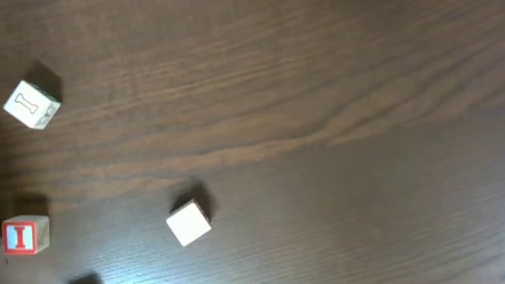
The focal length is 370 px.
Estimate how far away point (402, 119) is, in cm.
36.2
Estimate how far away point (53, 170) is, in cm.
35.8
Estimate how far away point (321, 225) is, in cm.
37.1
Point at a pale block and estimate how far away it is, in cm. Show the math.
Location: (188, 222)
Edge pixels: (178, 208), (198, 238)
Size in the image = √((198 - 178)² + (238 - 208)²) = 36 px
Physical size ≈ 3.2 cm
Depth = focal length × physical size / size in the image = 370 × 3.2 / 36 = 32.9 cm
